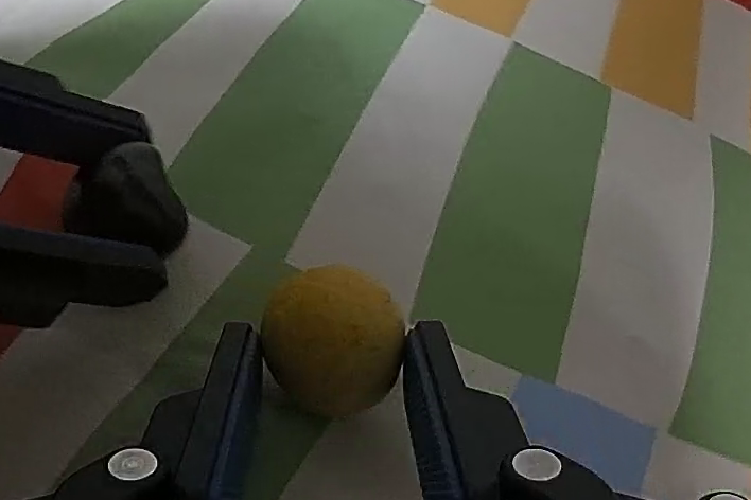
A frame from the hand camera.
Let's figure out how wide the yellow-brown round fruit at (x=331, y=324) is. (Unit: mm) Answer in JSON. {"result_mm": 26}
